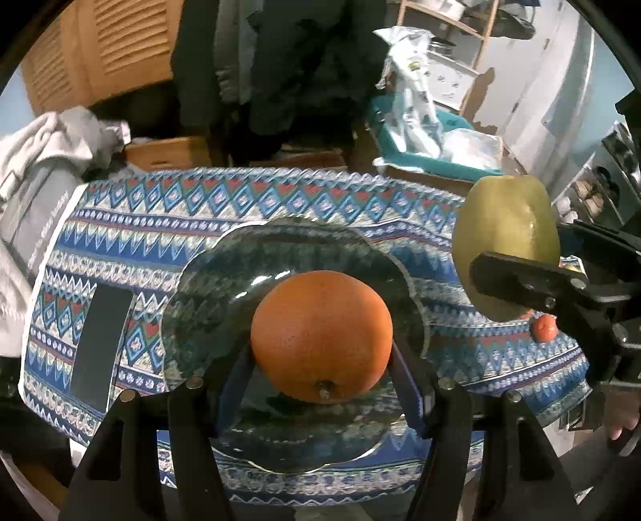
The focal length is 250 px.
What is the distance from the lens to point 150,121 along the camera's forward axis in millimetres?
581

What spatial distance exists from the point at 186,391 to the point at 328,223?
0.221 metres

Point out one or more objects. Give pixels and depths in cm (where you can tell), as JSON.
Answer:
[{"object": "dark glass plate", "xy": [208, 289]}, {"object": "black phone", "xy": [100, 347]}, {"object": "small red fruit", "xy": [544, 328]}, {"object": "teal bin", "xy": [421, 160], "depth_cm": 44.7}]

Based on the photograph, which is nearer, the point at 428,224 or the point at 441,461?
the point at 441,461

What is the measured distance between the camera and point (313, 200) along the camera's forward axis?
318 millimetres

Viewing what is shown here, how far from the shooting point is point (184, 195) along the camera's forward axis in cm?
29.5

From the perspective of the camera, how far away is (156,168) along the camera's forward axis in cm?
64.3

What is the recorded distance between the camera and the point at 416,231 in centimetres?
29.5

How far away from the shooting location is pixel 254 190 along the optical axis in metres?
0.310

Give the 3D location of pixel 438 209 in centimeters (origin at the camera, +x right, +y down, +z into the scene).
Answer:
(17.8, -9.1, 33.0)

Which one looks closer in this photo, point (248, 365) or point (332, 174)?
point (248, 365)

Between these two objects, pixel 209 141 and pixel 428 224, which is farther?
pixel 209 141

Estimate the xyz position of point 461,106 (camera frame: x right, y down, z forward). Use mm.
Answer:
(466, -535, 571)

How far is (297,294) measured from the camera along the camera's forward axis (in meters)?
0.094

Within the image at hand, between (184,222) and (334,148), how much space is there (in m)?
0.581

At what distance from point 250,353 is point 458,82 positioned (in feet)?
2.815

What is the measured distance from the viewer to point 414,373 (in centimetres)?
8.0

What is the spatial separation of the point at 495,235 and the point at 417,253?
0.668 ft
